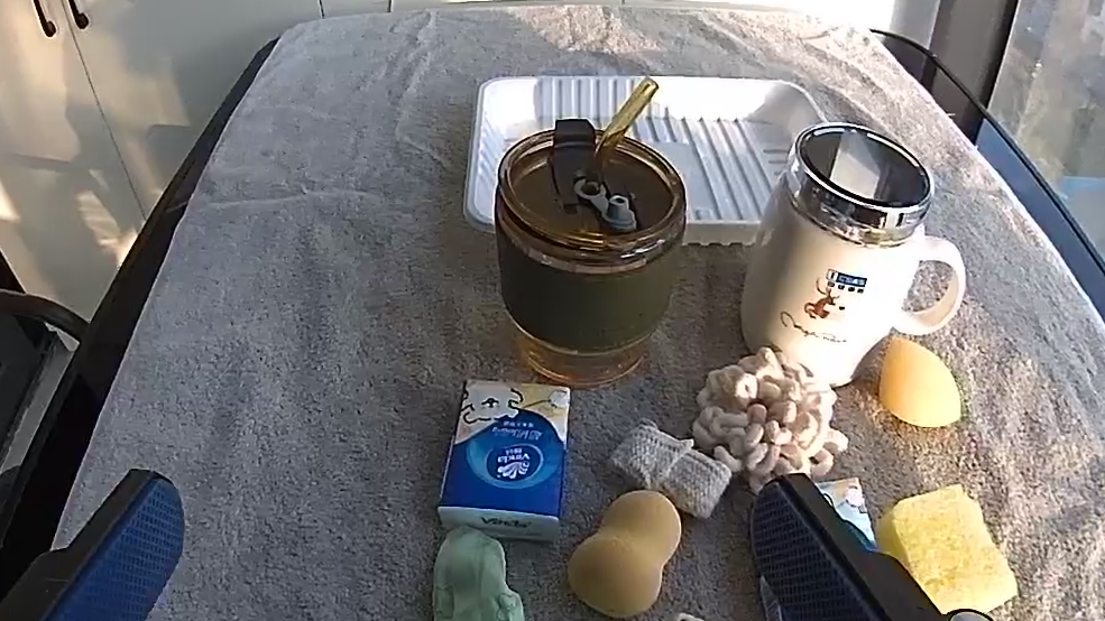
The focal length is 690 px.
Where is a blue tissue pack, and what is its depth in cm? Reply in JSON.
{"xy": [510, 444], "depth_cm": 30.7}
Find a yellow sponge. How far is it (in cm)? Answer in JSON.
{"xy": [933, 535], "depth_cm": 24.4}
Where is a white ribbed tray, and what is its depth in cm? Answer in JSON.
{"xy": [723, 130], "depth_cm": 52.5}
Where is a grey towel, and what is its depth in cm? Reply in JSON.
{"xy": [323, 307], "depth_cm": 41.1}
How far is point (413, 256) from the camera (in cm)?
44.2
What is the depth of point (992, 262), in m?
0.394
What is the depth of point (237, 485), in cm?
32.7
